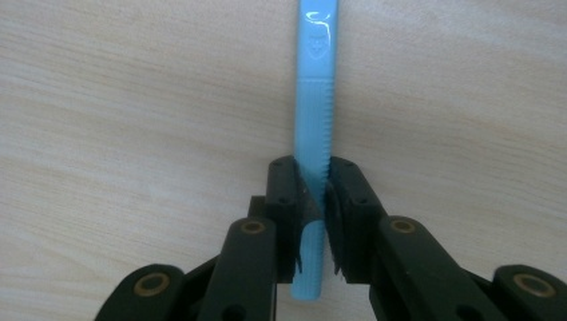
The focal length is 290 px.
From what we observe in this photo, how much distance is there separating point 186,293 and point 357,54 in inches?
3.50

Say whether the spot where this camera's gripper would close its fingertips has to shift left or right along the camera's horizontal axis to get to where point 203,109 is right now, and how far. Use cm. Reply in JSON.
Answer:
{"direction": "left", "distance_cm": 3.9}

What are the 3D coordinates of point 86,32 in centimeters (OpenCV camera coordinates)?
(-7.1, -4.6, 10.4)

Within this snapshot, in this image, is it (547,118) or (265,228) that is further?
(547,118)

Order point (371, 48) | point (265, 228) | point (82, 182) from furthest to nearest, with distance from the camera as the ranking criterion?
point (82, 182)
point (371, 48)
point (265, 228)

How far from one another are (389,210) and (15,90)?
0.507 feet

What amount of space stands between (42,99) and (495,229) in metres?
0.187

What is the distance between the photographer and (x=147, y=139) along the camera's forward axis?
114mm

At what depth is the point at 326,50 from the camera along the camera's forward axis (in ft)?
0.320

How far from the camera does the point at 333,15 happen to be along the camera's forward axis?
3.71 inches

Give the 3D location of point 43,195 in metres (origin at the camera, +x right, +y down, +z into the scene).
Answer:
(-0.103, 0.015, 0.124)

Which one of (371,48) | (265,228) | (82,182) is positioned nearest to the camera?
(265,228)

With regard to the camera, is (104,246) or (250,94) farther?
(104,246)

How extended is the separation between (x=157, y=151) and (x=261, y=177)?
0.043 metres

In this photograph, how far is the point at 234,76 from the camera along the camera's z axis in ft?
0.347

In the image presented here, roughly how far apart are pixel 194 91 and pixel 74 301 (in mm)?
121

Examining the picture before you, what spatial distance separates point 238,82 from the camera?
106 millimetres

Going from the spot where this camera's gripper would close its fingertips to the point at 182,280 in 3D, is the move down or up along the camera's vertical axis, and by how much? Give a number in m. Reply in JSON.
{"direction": "down", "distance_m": 0.017}

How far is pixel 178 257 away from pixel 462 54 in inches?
5.40

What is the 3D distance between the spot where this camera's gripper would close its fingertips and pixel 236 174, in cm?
2.8

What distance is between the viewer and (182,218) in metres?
0.123

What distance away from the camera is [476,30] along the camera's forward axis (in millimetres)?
96

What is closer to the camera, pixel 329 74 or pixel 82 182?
pixel 329 74

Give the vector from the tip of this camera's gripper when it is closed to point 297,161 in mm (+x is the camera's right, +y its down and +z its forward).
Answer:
(-4, -6, -20)

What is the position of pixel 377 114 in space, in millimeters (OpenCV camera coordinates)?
(35, -17, 106)

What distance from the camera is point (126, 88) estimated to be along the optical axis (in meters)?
0.109

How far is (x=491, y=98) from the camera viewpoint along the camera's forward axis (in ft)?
0.334
